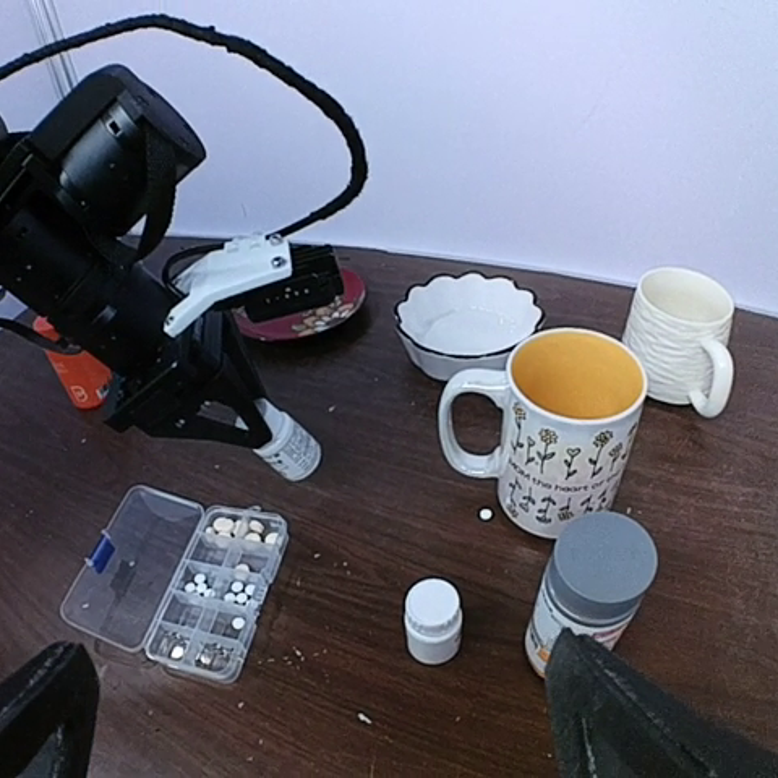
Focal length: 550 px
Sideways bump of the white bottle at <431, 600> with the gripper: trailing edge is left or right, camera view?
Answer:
Left.
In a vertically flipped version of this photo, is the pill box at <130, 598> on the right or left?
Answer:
Left.
